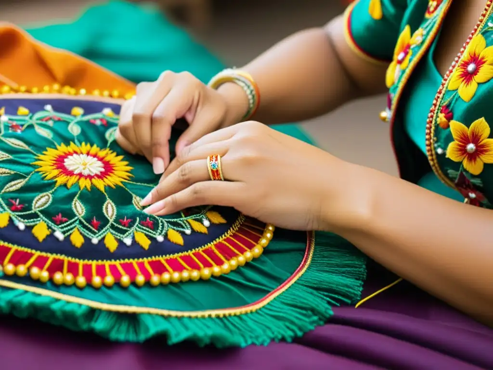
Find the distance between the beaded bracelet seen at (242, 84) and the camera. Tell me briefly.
Depth: 78.2 centimetres.

